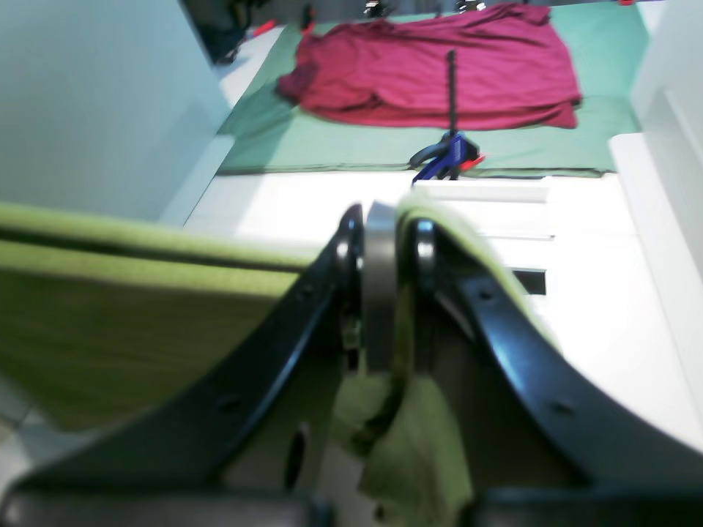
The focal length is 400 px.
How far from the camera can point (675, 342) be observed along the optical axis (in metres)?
0.48

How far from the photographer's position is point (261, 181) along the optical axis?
2.814ft

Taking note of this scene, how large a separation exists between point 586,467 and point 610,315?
58.6 centimetres

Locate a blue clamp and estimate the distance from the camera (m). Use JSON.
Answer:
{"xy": [447, 154], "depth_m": 0.730}

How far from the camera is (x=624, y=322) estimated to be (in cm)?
51.4

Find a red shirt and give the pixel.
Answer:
(438, 66)

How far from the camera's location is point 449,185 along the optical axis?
73.4 centimetres

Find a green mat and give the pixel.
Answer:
[335,146]

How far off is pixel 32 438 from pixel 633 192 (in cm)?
98.0

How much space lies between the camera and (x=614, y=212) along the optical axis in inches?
24.70

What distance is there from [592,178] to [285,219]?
570mm

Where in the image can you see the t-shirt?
(109,315)

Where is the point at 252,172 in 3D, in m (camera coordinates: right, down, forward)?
(-0.206, -0.193, 0.880)

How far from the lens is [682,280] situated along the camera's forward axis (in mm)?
527

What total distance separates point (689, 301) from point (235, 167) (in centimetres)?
84.6

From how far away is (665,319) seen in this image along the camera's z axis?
50.4 centimetres

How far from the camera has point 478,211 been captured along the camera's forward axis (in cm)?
68.6

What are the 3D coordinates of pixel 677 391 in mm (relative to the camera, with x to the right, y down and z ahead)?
(400, 158, 449)

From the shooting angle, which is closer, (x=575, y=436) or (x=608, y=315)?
(x=575, y=436)
